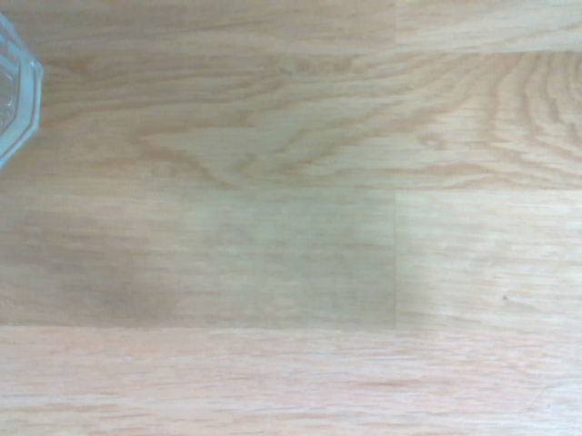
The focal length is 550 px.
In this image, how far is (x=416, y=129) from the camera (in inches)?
8.50

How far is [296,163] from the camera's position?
0.21 metres

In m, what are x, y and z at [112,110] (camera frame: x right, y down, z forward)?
(-0.070, -0.040, 0.217)

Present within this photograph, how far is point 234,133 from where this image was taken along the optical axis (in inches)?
8.45

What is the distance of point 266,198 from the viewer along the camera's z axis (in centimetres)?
21.5

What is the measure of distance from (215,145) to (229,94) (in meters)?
0.02

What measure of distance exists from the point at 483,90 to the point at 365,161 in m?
0.05

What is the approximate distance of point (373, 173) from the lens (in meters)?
0.21

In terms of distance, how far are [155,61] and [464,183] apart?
0.422 ft

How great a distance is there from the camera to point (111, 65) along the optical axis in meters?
0.22

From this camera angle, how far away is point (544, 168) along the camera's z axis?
0.693 feet

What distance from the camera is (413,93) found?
21.6cm

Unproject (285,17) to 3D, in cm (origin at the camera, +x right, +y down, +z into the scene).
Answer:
(-0.3, -7.6, 21.6)

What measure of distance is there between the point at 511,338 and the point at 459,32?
0.12 meters

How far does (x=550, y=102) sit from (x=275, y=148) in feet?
0.35

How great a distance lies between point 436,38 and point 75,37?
0.461 ft

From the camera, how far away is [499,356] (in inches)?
8.20

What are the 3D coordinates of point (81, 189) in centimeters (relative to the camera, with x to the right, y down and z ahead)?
(-8.3, -0.9, 21.8)
